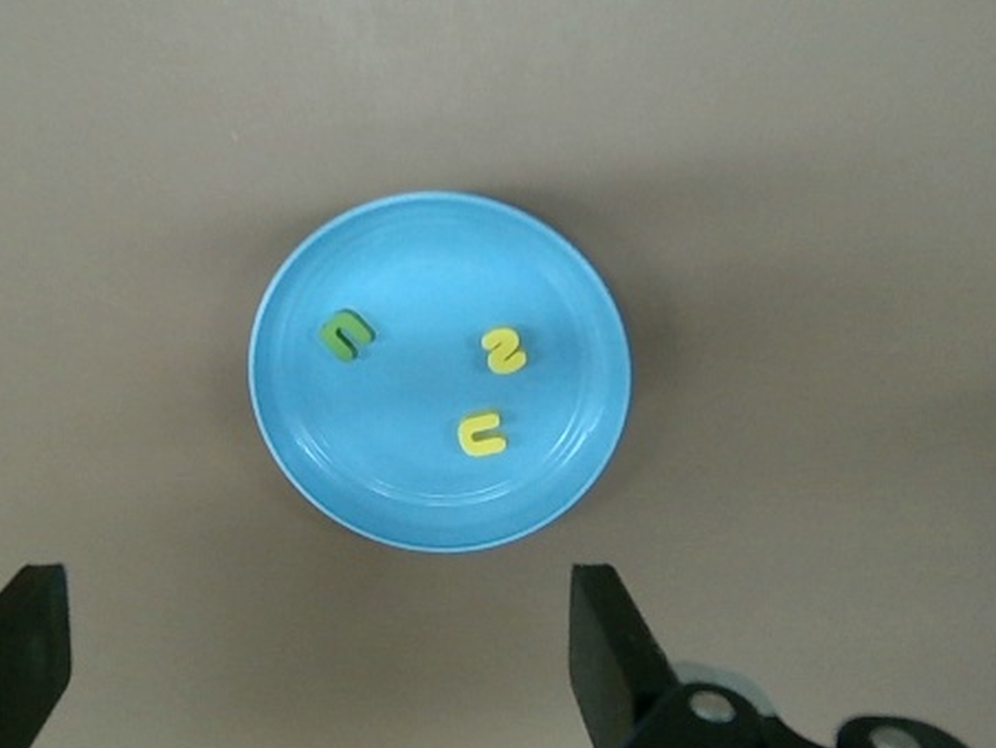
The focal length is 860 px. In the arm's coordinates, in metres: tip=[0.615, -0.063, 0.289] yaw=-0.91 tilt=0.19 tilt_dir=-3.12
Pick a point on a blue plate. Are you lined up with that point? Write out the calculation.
Blue plate: at (436, 271)
Spot straight below the gripper: (420, 244)
Offset right in the image: about 0.008 m
Offset up in the image: about -0.014 m
Image right, in the arm's axes = (cos(yaw), sin(yaw)) = (cos(-0.91), sin(-0.91)) = (0.614, -0.790)
Image up, in the arm's axes = (-sin(yaw), cos(yaw)) = (0.790, 0.614)
Move = offset right * image right + offset up * image up = 0.008 * (0.614, -0.790) + (-0.014) * (0.790, 0.614) = (-0.006, -0.015) m
New position = tip + move = (0.615, -0.063) + (-0.006, -0.015) = (0.609, -0.078) m
Length of the move = sqrt((-0.006)^2 + (-0.015)^2) = 0.016 m
Lined up (within 0.02 m)? 0.016 < 0.02, so yes
